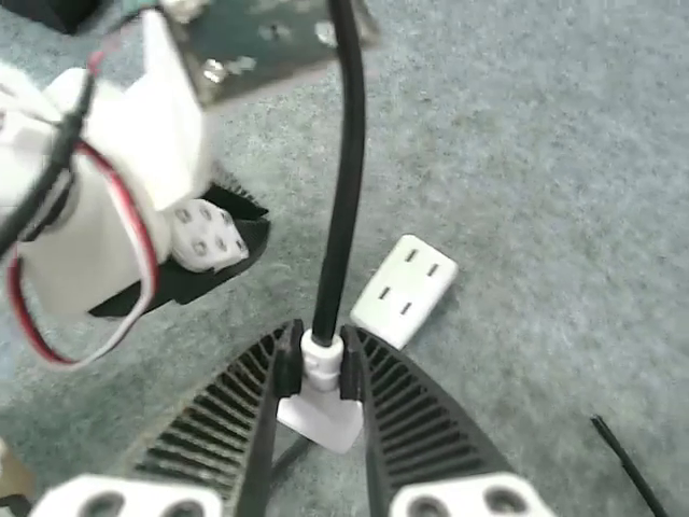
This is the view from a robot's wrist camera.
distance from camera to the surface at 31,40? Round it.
I'd estimate 33 cm.
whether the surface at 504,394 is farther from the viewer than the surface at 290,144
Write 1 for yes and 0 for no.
0
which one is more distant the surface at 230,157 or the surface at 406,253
The surface at 230,157 is deeper.
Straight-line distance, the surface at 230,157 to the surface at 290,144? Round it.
Roughly 4 cm.
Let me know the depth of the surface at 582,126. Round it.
Its depth is about 30 cm.
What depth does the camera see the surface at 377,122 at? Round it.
Close to 32 cm.
